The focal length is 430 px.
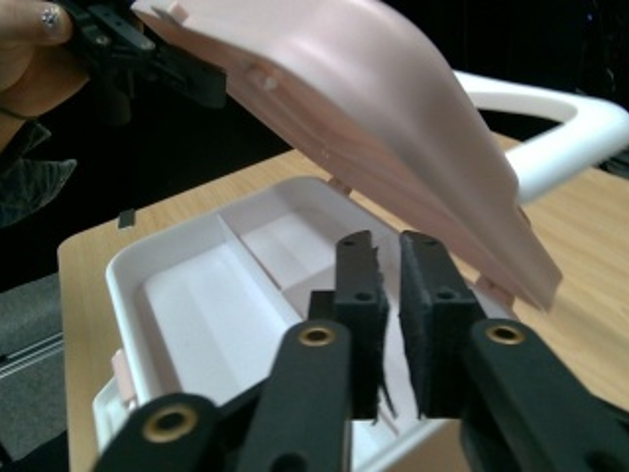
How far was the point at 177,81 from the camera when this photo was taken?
261 mm

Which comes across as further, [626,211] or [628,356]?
[626,211]

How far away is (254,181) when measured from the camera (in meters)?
0.627

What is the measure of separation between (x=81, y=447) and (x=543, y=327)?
36.3cm

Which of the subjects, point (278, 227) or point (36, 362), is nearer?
point (278, 227)

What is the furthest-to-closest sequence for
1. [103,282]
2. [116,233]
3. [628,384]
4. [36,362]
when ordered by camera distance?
1. [36,362]
2. [116,233]
3. [103,282]
4. [628,384]

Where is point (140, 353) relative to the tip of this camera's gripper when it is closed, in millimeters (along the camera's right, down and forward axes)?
(-104, 51, 107)

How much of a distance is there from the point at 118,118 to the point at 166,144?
1158 mm

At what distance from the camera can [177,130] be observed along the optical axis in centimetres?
139.2

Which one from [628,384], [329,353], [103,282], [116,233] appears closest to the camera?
[329,353]

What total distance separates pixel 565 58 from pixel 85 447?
1.738 m

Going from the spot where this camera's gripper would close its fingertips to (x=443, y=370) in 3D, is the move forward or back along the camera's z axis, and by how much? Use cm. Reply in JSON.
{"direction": "back", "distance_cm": 3.6}

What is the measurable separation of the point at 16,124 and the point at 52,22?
11.5cm

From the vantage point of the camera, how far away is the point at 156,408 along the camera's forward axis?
6.0cm

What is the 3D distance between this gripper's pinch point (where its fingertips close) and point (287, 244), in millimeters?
197

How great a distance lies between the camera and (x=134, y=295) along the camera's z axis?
0.278 metres

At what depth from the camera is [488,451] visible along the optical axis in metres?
0.066

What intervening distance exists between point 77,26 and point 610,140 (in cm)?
28.6

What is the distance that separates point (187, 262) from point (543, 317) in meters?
0.281

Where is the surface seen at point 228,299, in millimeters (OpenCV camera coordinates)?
(-52, 39, 269)

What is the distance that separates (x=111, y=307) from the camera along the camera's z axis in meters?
0.456

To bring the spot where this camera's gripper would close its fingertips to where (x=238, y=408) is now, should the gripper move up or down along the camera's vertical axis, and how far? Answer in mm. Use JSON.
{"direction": "down", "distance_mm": 20}

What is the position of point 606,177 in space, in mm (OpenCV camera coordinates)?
(343, -68, 472)

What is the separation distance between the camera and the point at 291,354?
67 mm

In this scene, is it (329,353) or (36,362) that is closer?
(329,353)

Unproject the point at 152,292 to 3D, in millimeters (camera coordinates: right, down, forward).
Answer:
(-104, 36, 286)

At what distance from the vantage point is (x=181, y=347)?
24.5cm
